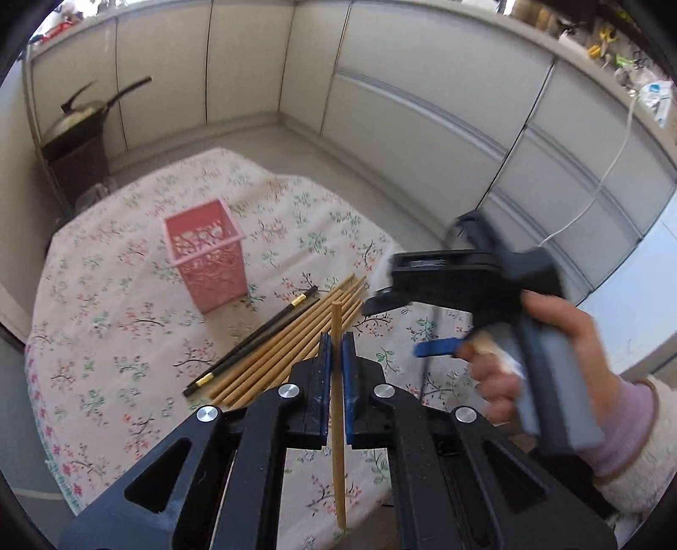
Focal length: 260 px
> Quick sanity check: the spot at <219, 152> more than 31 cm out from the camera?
Yes.
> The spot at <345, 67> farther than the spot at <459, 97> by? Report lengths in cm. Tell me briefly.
Roughly 21.4 cm farther from the camera.
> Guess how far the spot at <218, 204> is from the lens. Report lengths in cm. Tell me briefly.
About 25.8 cm from the camera.
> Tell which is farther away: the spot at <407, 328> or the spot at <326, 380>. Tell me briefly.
The spot at <407, 328>, it's more distant.
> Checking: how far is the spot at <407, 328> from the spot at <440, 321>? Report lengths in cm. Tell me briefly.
I get 5.5 cm.
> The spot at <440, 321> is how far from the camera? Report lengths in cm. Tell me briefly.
Looks like 33.9 cm.
